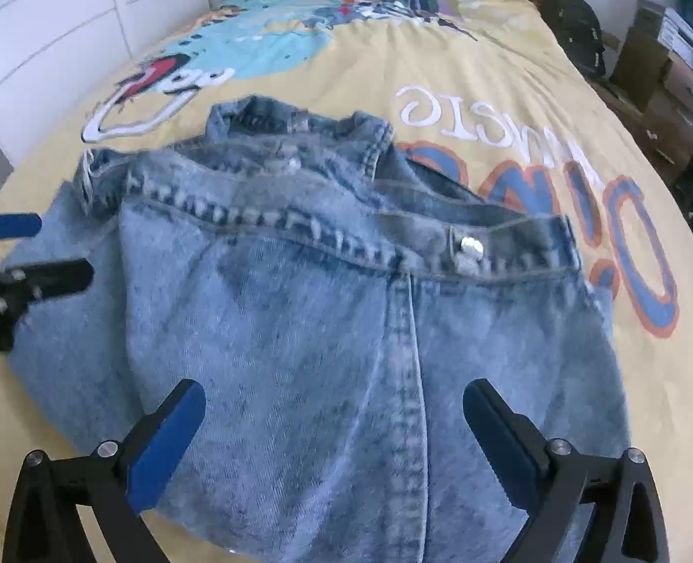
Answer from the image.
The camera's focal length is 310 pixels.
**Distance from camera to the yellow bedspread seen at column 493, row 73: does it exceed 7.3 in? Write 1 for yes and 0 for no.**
1

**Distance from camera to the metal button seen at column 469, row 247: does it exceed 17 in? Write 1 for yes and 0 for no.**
0

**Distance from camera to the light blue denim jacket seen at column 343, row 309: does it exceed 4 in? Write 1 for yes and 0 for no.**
1

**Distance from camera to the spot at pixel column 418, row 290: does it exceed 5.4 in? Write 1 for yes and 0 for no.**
1

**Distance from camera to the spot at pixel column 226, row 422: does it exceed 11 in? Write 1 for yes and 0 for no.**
0

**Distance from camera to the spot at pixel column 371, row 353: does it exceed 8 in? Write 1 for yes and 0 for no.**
0

